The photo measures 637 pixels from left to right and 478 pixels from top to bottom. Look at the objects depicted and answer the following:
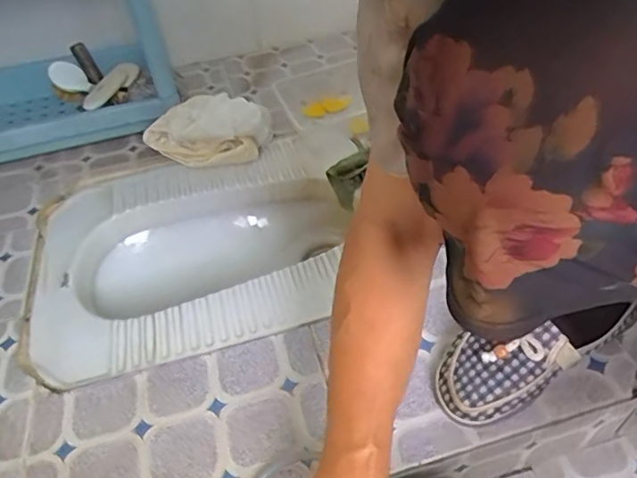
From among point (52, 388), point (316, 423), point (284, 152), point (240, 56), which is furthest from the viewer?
point (240, 56)

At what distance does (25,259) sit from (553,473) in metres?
0.70

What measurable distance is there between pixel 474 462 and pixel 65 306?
1.751 ft

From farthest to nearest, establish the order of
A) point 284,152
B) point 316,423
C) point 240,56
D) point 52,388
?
1. point 240,56
2. point 284,152
3. point 52,388
4. point 316,423

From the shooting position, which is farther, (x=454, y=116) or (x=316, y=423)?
(x=316, y=423)

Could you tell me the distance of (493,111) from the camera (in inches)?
6.69

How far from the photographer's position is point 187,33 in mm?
972

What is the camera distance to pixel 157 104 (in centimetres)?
82.5

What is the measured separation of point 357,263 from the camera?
393 mm

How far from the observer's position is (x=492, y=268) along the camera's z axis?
215 millimetres

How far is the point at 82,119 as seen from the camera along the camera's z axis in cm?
81.4

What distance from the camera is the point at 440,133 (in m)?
0.19

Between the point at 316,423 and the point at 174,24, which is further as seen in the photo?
the point at 174,24

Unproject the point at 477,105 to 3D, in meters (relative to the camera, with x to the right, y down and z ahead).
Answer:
(0.055, -0.046, 0.173)

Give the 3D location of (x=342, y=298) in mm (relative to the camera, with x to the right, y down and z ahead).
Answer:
(18, 46, 395)

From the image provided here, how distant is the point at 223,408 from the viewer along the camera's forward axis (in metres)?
0.51

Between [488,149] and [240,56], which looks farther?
[240,56]

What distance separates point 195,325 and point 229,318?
4.0 centimetres

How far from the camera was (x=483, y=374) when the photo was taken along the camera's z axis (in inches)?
18.58

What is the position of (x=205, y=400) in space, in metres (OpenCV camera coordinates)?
(-0.115, 0.166, 0.518)

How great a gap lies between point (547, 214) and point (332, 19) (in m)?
1.14

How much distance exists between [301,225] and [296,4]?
0.57 meters

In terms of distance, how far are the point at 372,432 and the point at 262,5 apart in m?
0.93
